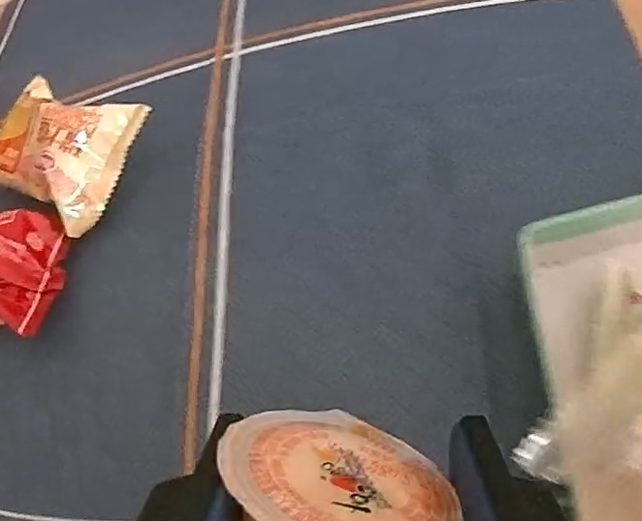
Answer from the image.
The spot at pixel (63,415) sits 24 centimetres from the camera.
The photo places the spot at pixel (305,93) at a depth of 27 centimetres.
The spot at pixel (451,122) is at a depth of 24 centimetres.
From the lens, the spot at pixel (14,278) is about 25 centimetres away.
